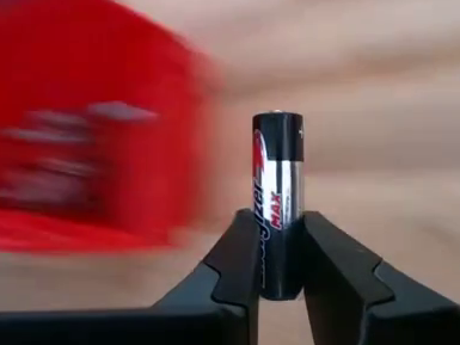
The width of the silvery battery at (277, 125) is 1.2 centimeters.
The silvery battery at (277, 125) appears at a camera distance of 9.3 centimeters.
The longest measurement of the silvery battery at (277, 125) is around 4.5 centimeters.
